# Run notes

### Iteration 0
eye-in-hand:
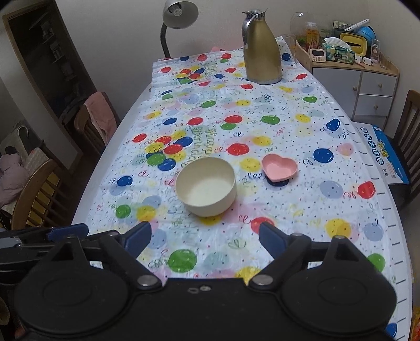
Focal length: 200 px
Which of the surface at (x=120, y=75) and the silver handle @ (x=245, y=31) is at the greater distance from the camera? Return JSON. {"answer": "surface at (x=120, y=75)"}
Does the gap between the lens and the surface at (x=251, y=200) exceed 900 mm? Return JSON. {"answer": false}
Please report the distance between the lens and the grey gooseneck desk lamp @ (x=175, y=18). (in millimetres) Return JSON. {"answer_mm": 561}

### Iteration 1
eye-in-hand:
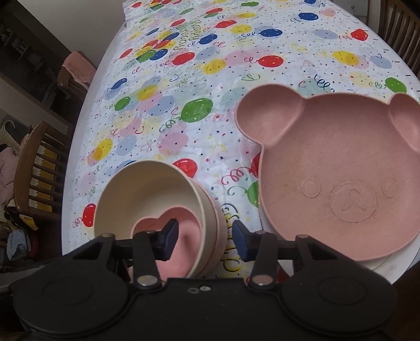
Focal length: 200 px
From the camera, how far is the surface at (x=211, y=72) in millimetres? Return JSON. {"answer_mm": 298}

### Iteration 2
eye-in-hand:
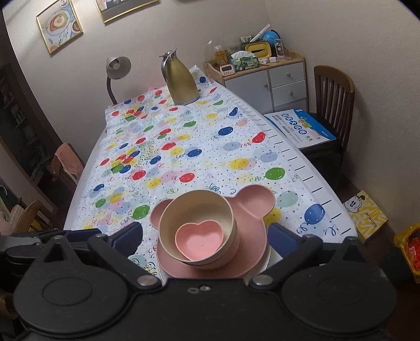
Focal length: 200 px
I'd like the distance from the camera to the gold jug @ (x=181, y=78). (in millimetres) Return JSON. {"answer_mm": 830}
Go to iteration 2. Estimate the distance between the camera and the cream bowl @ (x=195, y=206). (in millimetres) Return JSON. {"answer_mm": 308}
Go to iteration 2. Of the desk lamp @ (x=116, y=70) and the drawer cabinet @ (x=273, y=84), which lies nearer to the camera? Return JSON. {"answer": "desk lamp"}
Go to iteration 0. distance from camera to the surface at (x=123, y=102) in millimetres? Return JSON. {"answer_mm": 1170}
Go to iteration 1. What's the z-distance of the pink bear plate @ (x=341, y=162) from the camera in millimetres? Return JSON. {"answer_mm": 161}
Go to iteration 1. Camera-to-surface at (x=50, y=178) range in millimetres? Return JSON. {"answer_mm": 1277}
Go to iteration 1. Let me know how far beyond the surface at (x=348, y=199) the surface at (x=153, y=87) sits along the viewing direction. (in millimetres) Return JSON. {"answer_mm": 190}
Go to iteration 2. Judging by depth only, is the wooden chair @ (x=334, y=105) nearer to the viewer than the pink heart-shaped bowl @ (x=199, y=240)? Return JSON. {"answer": false}
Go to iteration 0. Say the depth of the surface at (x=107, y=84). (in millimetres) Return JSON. {"answer_mm": 1063}
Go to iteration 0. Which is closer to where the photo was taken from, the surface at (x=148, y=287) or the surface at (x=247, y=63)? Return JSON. {"answer": "surface at (x=148, y=287)"}
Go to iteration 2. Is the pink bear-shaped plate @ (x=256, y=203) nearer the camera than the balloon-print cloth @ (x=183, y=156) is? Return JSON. {"answer": true}
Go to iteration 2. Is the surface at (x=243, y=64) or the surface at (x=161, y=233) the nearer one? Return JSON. {"answer": "surface at (x=161, y=233)"}
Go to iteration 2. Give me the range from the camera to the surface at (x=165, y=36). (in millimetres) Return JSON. {"answer_mm": 1009}
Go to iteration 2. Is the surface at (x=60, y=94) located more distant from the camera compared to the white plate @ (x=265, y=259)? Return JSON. {"answer": true}
